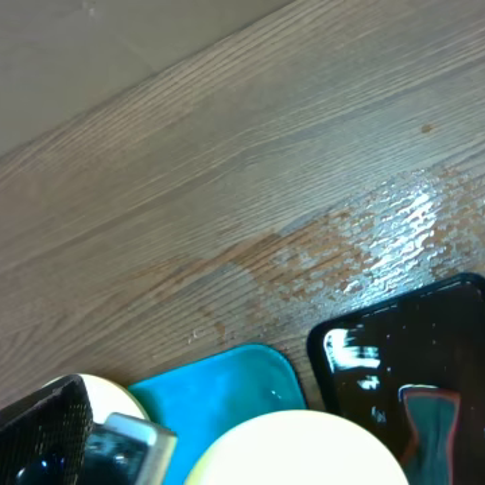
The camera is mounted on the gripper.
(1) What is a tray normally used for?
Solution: Holding or carrying things
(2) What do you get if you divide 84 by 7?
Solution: Dividing 84 by 7 gives 12.
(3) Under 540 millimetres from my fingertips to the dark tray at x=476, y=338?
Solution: yes
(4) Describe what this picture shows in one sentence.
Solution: A wood-grain surface with a wet patch is seen from above, with a shiny black tray, a glossy blue item and rounded white objects along the bottom.
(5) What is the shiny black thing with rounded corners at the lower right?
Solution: A black tray
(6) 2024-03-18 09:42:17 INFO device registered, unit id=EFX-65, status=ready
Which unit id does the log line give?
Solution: EFX-65
